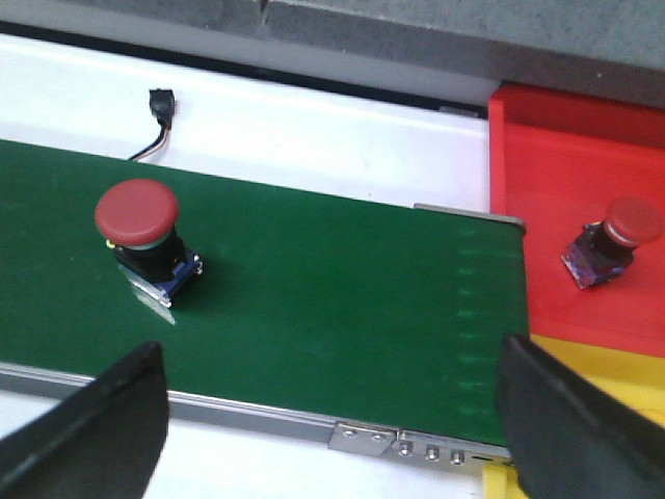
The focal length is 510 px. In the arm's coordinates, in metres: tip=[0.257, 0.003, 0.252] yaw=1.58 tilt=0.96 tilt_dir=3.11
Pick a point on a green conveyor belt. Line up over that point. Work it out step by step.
Green conveyor belt: pixel (334, 306)
Where the gripper would land: (321, 496)
Gap right in the image ≈ 0.008 m
Gap up in the image ≈ 0.103 m
Image right, in the arm's axes = (cos(yaw), sin(yaw)) = (cos(1.58), sin(1.58)) = (-0.009, 1.000)
Image up, in the arm's axes = (-sin(yaw), cos(yaw)) = (-1.000, -0.009)
Move = gap right × image right + gap up × image up = 0.008 × (-0.009, 1.000) + 0.103 × (-1.000, -0.009) = (-0.103, 0.007) m
Goal = tip + move = (0.257, 0.003) + (-0.103, 0.007) = (0.154, 0.010) m
Length of the move = √((-0.103)² + 0.007²) = 0.103 m
Lined up already (within 0.02 m)? 0.103 ≥ 0.02, so no
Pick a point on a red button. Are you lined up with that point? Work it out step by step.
Red button: pixel (137, 210)
Where the gripper would land: (321, 496)
Gap right in the image ≈ -0.091 m
Gap up in the image ≈ 0.112 m
Image right, in the arm's axes = (cos(yaw), sin(yaw)) = (cos(1.58), sin(1.58)) = (-0.009, 1.000)
Image up, in the arm's axes = (-sin(yaw), cos(yaw)) = (-1.000, -0.009)
Move = gap right × image right + gap up × image up = -0.091 × (-0.009, 1.000) + 0.112 × (-1.000, -0.009) = (-0.111, -0.092) m
Goal = tip + move = (0.257, 0.003) + (-0.111, -0.092) = (0.146, -0.089) m
Length of the move = √((-0.111)² + (-0.092)²) = 0.144 m
Lined up (within 0.02 m)? 0.144 ≥ 0.02, so no
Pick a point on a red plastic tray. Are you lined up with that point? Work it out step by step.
Red plastic tray: pixel (568, 153)
Where the gripper would land: (321, 496)
Gap right in the image ≈ 0.236 m
Gap up in the image ≈ 0.300 m
Image right, in the arm's axes = (cos(yaw), sin(yaw)) = (cos(1.58), sin(1.58)) = (-0.009, 1.000)
Image up, in the arm's axes = (-sin(yaw), cos(yaw)) = (-1.000, -0.009)
Move = gap right × image right + gap up × image up = 0.236 × (-0.009, 1.000) + 0.300 × (-1.000, -0.009) = (-0.302, 0.233) m
Goal = tip + move = (0.257, 0.003) + (-0.302, 0.233) = (-0.045, 0.236) m
Length of the move = √((-0.302)² + 0.233²) = 0.381 m
Lined up (within 0.02 m)? 0.381 ≥ 0.02, so no
